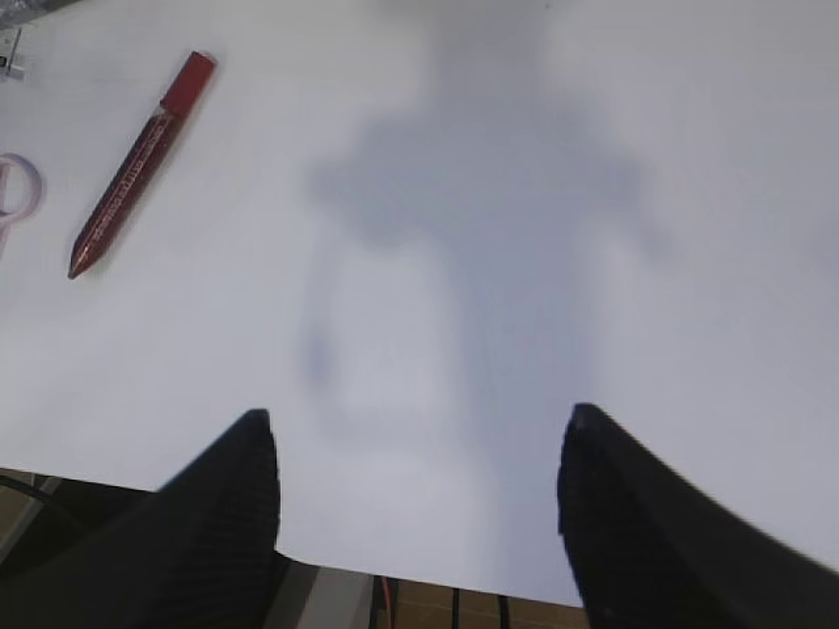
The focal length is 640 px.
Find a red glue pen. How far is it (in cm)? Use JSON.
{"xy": [140, 160], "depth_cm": 32.3}
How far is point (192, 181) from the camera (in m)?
0.332
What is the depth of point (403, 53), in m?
0.329
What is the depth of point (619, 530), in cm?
9.1
